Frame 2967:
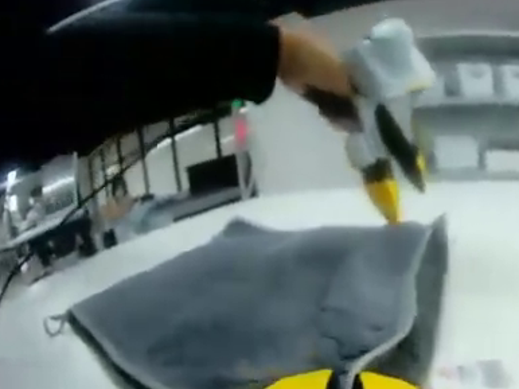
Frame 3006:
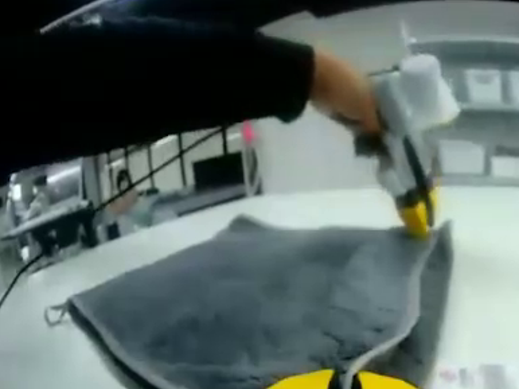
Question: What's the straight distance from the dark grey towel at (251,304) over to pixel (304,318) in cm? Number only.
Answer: 5.2

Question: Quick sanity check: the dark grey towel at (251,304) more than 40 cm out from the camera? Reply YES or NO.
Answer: NO

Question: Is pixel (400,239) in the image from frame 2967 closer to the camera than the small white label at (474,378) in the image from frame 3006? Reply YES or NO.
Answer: NO

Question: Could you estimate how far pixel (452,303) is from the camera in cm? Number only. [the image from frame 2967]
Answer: 15.8

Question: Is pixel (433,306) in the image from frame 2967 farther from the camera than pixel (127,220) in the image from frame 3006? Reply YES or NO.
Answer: NO

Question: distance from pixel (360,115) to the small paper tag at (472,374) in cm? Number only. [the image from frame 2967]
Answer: 24.1

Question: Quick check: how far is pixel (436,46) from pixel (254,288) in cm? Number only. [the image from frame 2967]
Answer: 244.1

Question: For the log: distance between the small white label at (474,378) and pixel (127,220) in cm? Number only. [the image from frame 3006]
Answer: 304.2

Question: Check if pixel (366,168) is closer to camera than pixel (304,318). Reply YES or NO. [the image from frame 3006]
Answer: NO

